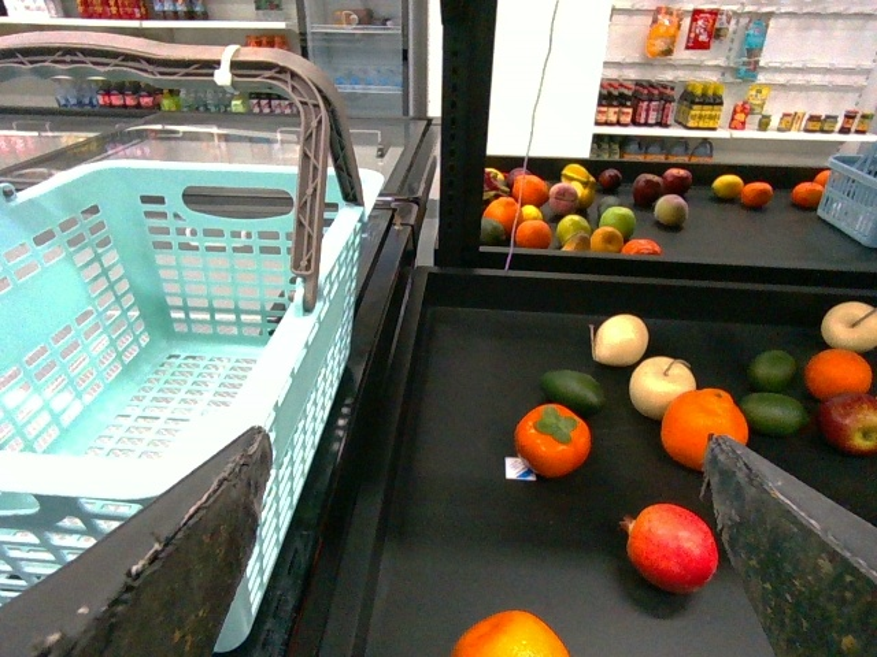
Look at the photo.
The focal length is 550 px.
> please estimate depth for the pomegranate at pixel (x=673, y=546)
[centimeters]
49.8 centimeters
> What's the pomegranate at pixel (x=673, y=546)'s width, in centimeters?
7.9 centimeters
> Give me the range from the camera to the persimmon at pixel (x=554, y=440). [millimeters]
620 millimeters
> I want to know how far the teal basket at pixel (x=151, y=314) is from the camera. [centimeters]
55.1 centimeters
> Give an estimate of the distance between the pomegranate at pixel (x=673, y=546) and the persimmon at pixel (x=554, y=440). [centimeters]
16.6 centimeters
